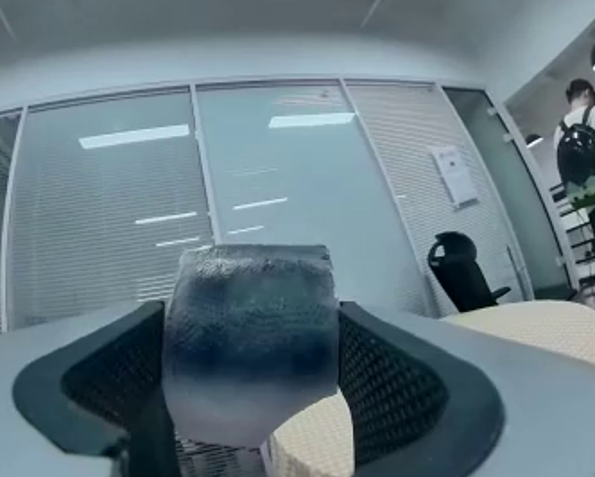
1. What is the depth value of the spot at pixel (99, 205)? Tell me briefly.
That's 1.09 metres.
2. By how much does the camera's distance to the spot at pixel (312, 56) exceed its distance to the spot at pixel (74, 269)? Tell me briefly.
It's 0.71 metres deeper.
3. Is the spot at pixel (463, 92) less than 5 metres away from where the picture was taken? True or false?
true
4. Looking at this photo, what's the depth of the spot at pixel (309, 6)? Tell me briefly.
Looks like 1.88 metres.
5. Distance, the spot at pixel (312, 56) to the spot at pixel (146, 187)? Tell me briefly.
Estimated: 1.51 metres.
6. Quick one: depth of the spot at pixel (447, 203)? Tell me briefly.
1.80 metres, roughly.
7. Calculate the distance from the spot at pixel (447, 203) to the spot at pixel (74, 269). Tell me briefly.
Best guess: 2.21 metres.
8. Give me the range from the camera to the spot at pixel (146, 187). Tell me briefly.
About 1.19 metres from the camera.
